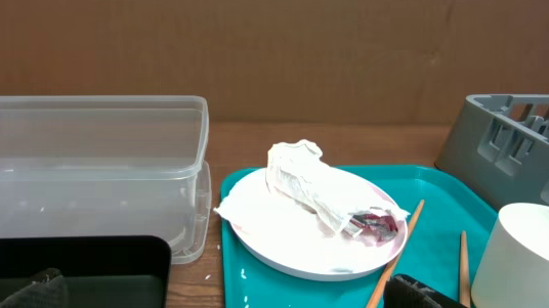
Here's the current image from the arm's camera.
What's the along-axis gap between the gripper tips and the cup at (514, 279)? Use inches.
approximately 4 inches
How should I move, left or right, to get my gripper in line with the cup at (514, 279)?
right
